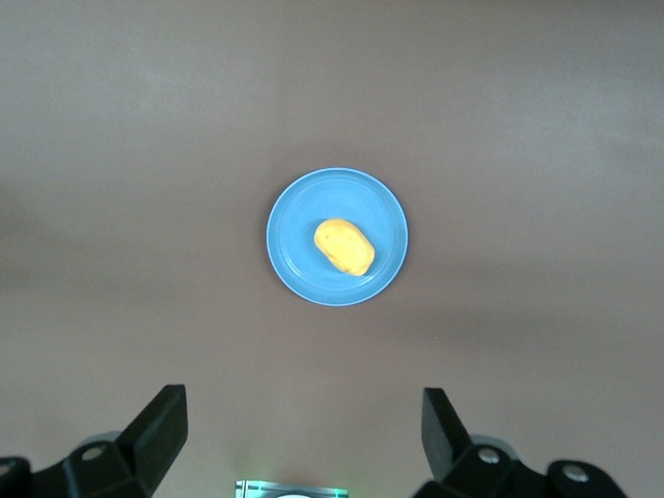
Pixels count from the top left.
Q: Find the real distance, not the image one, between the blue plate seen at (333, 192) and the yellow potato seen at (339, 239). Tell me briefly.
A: Roughly 2.8 inches.
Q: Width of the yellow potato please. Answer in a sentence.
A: I'd estimate 2.2 inches.
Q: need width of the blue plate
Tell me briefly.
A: Maybe 7.7 inches.
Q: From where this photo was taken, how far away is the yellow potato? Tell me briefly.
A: 21.2 inches.
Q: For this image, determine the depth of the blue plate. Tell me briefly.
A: Looks like 22.2 inches.
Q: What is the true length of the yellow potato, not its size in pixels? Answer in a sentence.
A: I'd say 3.4 inches.
